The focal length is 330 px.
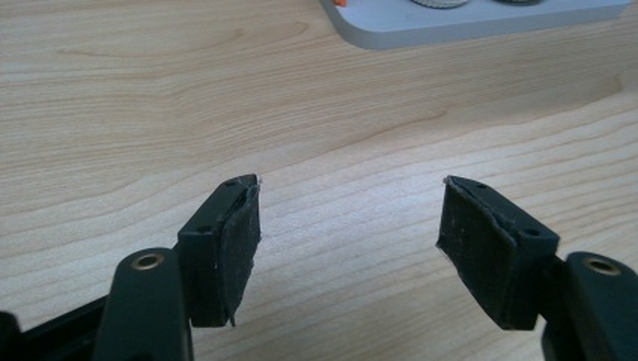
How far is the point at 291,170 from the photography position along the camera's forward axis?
150 mm

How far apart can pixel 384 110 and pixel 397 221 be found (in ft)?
0.216

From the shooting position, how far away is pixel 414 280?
0.420 ft

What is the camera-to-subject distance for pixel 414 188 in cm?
15.1

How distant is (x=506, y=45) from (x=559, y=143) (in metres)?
0.084

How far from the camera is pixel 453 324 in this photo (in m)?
0.120

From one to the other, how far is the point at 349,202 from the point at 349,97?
0.216 feet

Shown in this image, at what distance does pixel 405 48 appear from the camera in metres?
0.207

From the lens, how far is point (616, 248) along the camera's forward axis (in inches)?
5.63

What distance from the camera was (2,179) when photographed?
134 mm

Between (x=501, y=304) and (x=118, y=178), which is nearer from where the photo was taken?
(x=501, y=304)

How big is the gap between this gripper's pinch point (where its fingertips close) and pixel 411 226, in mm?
42

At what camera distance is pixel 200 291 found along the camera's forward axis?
72 millimetres

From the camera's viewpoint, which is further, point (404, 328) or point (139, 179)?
point (139, 179)

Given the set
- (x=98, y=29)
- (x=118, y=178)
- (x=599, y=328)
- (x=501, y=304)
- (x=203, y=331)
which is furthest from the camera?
(x=98, y=29)

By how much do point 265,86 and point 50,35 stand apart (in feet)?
0.416

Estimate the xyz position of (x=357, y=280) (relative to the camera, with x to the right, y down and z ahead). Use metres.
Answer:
(0.015, 0.039, 0.126)

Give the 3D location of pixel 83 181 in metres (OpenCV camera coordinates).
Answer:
(-0.100, 0.000, 0.137)

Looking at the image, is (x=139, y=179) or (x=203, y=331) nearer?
(x=203, y=331)

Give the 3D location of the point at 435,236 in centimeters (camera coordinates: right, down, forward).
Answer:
(4.9, 2.4, 13.9)

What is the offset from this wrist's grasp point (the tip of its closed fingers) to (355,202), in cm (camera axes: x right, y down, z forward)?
(0.7, 0.2, 3.1)

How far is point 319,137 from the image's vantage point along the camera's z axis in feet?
0.531

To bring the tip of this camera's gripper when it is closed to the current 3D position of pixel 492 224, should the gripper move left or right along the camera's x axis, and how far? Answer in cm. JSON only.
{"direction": "right", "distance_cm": 3.1}

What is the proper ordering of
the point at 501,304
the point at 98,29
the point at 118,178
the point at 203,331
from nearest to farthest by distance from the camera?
the point at 501,304 → the point at 203,331 → the point at 118,178 → the point at 98,29

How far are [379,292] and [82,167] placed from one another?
13.6 centimetres

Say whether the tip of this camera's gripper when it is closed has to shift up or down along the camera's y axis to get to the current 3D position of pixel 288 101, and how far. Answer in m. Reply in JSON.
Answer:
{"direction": "up", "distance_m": 0.049}

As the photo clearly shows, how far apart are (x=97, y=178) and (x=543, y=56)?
0.271 metres
